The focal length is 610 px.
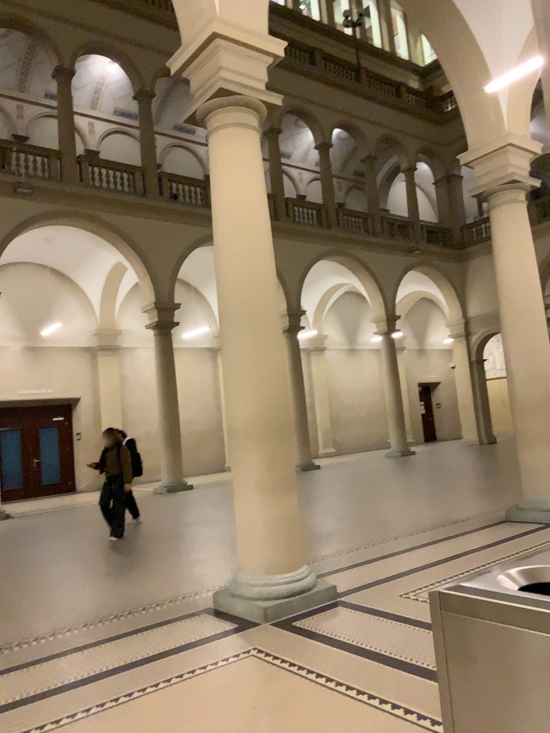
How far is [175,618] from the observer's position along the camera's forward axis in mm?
4543

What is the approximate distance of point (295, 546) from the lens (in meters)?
4.84

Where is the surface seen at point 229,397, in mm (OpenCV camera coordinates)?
(-357, 316, 4887)

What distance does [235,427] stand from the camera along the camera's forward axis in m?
4.86

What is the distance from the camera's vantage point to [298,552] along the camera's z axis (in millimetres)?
4883

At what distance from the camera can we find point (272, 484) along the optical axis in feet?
15.6

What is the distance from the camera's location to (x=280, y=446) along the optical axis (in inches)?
189

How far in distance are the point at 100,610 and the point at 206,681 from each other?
1655 mm

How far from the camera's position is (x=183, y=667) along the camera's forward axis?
368 cm

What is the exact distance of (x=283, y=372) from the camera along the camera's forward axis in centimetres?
492

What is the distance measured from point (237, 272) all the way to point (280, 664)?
2.86m

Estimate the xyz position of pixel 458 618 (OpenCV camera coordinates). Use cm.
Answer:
(42, 60, 140)

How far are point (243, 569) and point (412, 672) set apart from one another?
1.89m

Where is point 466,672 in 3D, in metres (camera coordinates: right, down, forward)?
(0.44, 0.71, 1.38)

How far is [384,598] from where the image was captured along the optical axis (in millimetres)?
4617
